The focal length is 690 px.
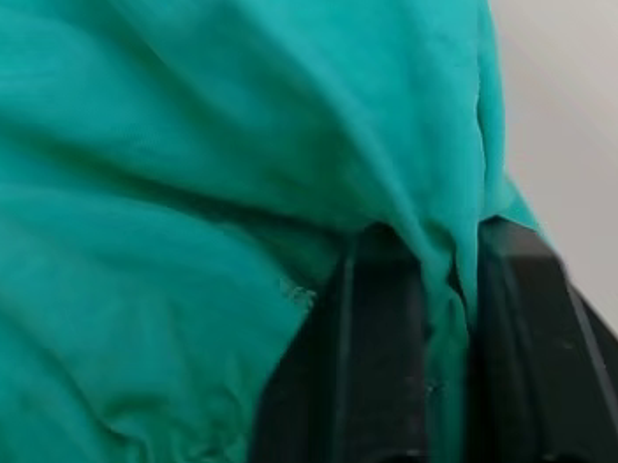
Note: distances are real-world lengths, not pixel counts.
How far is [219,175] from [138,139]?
0.047 feet

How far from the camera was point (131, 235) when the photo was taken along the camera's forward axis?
0.335 feet

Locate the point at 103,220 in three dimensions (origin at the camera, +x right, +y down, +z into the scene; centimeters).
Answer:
(-2.9, -0.2, 10.4)

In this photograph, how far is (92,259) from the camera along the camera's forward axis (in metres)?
0.103

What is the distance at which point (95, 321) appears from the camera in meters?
0.098

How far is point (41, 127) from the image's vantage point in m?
0.112

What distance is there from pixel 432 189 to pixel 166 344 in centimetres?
4.3

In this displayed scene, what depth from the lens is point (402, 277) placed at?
70mm

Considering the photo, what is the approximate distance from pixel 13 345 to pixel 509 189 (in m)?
0.071

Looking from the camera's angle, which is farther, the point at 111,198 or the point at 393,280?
the point at 111,198

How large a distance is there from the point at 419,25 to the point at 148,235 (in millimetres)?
48

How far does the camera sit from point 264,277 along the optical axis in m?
0.095

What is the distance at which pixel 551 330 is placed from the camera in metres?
0.064

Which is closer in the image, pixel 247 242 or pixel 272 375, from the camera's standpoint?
pixel 272 375

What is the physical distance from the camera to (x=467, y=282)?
0.237 feet

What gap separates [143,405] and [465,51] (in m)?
0.060

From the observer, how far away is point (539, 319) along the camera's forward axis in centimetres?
6.5

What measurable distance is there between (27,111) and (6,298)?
0.099 feet

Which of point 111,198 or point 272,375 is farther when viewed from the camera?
point 111,198

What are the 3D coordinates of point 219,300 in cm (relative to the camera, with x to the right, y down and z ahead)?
(-1.2, 0.9, 9.6)

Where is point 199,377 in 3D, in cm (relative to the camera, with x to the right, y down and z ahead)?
(-1.4, 1.9, 9.3)
